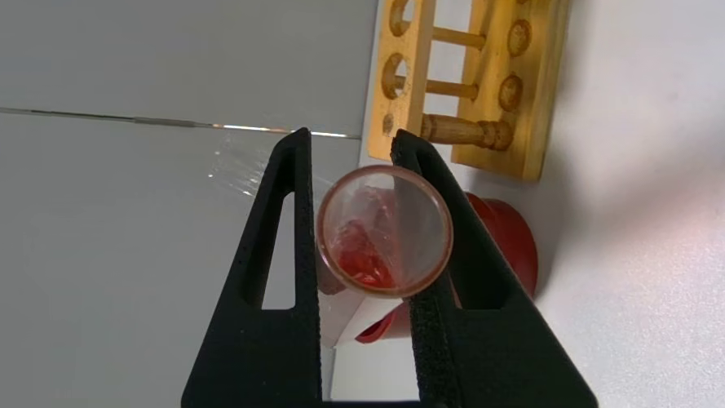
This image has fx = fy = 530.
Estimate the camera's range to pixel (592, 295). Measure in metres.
0.264 m
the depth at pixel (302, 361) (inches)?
2.9 in
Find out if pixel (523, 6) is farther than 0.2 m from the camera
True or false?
True
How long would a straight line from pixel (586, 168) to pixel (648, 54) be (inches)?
2.3 in
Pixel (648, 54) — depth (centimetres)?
23.8 cm
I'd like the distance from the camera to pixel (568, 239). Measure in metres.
0.276 m
